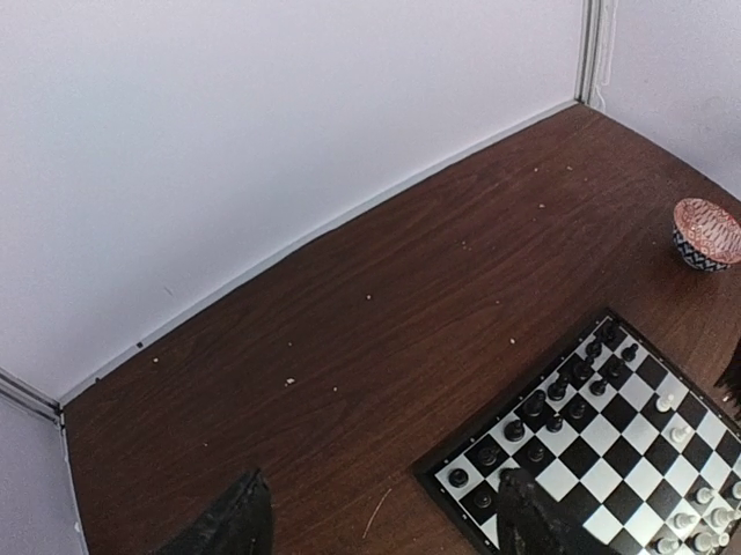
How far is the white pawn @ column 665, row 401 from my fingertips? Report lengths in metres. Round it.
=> Distance is 0.37 metres.
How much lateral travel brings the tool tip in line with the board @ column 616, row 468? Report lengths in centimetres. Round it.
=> It comes to 22 centimetres to the right.
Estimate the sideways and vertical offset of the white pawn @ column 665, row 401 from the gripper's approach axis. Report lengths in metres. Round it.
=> Move the gripper 0.28 metres to the right and 0.15 metres down.
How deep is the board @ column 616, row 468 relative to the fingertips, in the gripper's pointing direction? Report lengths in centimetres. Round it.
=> Roughly 14 centimetres ahead of the tips.
